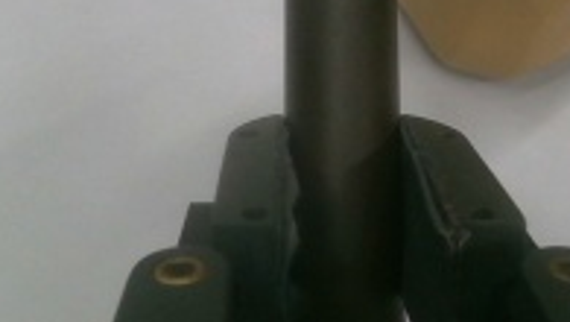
The camera sees the spot at pixel (241, 264) at a depth of 3 inches.
Measured from the camera, the farther of the spot at pixel (220, 153) and the spot at pixel (261, 150) is the spot at pixel (220, 153).
Compared with the spot at pixel (463, 314), the spot at pixel (4, 10) is farther from the lens by 5 inches.
The camera sees the spot at pixel (372, 159) at a depth of 3 inches.
